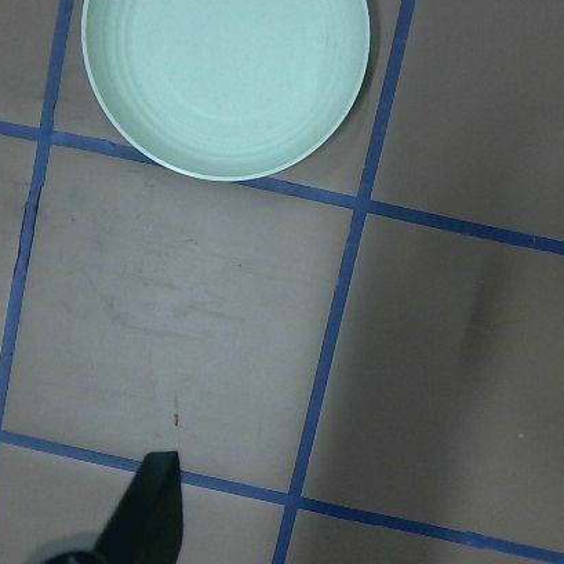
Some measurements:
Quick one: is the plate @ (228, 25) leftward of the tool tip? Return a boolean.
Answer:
True
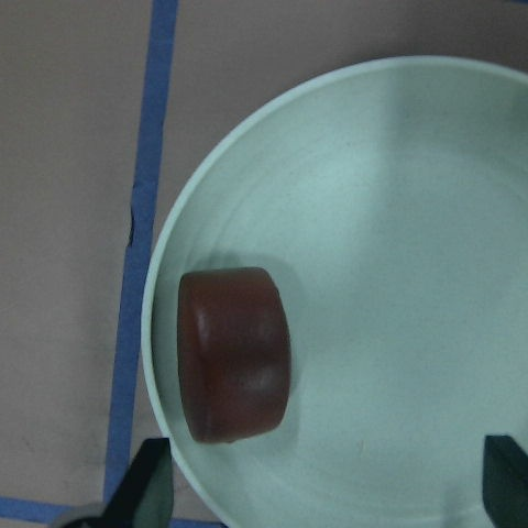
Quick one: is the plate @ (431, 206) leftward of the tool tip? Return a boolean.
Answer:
False
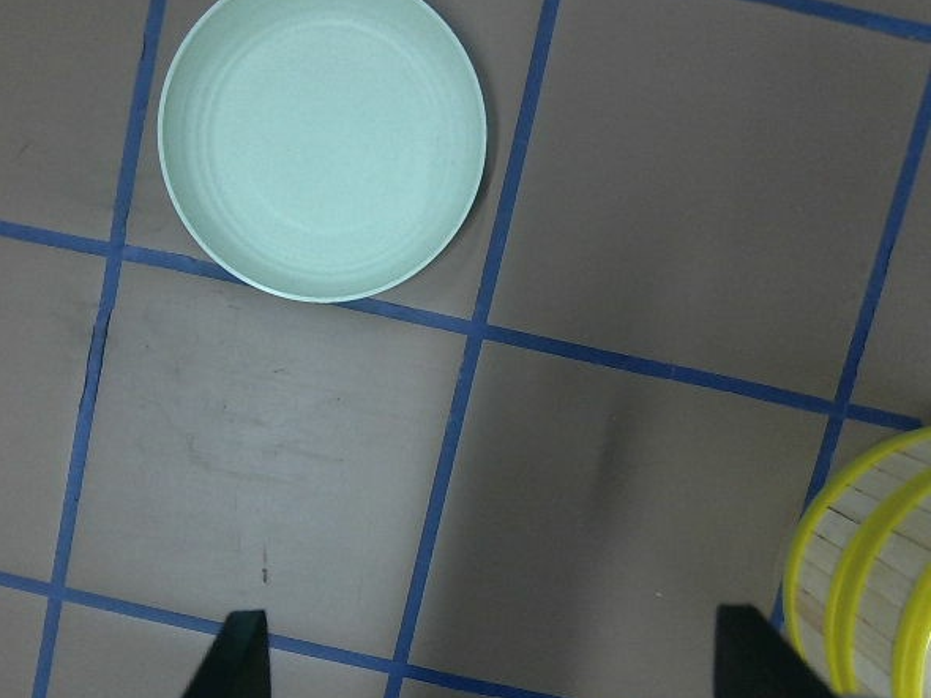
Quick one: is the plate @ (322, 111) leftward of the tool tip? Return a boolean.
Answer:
True
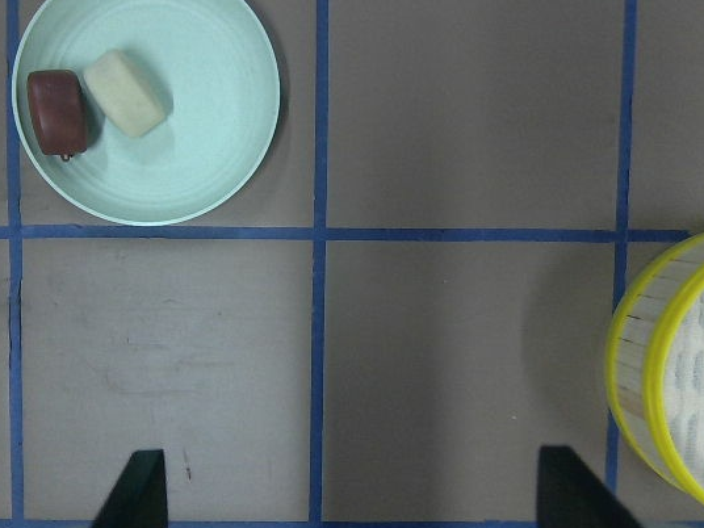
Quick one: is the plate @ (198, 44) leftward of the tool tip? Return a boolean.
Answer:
True
